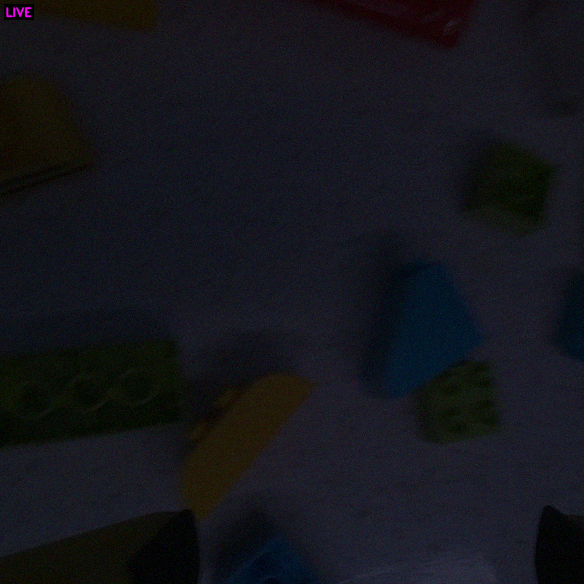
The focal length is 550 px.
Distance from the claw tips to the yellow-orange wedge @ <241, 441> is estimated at 109mm.
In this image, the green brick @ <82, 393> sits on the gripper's left.
